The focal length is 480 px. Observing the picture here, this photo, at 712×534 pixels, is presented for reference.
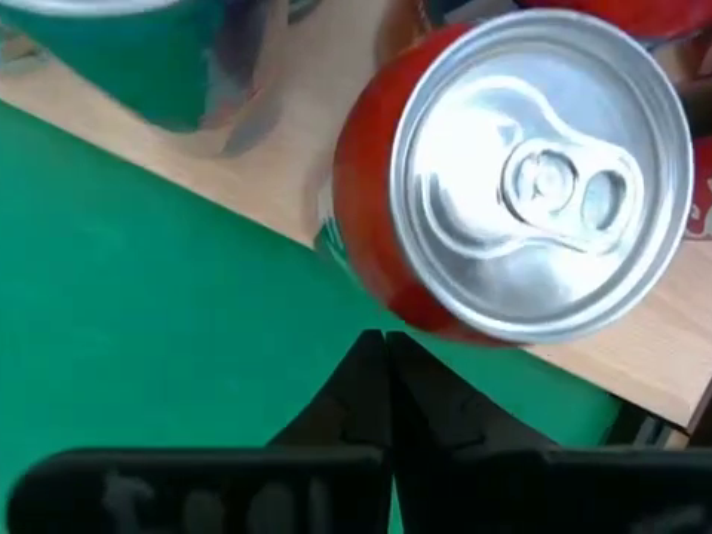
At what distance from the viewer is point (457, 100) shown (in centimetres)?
8.1

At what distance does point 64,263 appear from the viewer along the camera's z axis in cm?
21.7

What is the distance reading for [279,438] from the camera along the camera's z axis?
0.198 feet

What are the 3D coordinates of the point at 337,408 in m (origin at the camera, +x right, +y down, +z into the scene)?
(-0.003, 0.020, 0.068)

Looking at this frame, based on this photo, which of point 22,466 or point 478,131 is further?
point 22,466

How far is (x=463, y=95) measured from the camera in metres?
0.081

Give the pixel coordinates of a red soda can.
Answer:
[511,193]

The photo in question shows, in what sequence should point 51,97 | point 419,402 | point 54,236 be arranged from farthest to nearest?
1. point 54,236
2. point 51,97
3. point 419,402

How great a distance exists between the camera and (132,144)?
6.92 inches

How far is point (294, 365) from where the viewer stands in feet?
0.786

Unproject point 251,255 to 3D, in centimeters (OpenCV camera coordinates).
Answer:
(-5.1, -0.5, 23.1)

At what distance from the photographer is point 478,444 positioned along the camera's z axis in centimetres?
6.0

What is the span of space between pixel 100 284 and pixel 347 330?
4.73 inches

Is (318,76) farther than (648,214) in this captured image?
Yes

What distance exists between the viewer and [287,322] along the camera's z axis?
23.7cm

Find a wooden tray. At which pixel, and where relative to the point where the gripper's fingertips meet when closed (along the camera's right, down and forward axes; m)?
(260, 187), offset (-0.044, -0.050, 0.076)

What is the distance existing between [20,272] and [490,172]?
8.70 inches

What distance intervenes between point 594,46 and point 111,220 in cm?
20.6

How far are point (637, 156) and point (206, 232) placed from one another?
186 mm
